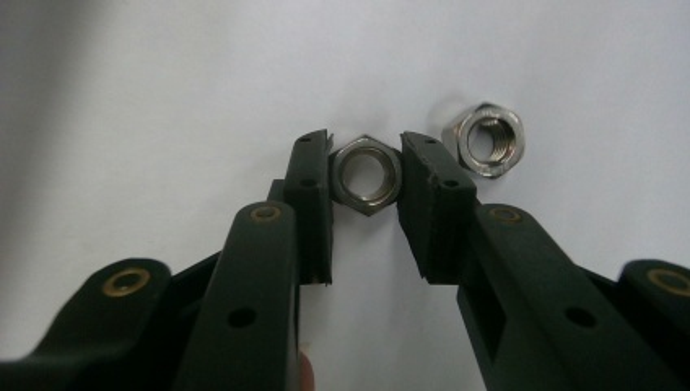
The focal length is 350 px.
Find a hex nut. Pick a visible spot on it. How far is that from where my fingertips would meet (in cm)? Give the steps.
Where the fingertips would meet: at (360, 180), depth ≈ 10.8 cm
Hex nut: at (366, 204), depth ≈ 9.7 cm
Ahead = object depth − fingertip depth = 9.7 − 10.8 = -1.1 cm
Right of the fingertips ≈ 0.1 cm
Down from the fingertips ≈ 0.7 cm
Total distance = √(ahead² + right² + down²) = √((-1.1)² + 0.1² + 0.7²) = 1.3 cm
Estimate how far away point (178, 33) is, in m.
0.11
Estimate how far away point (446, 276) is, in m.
0.09
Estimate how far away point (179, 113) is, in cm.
11.2
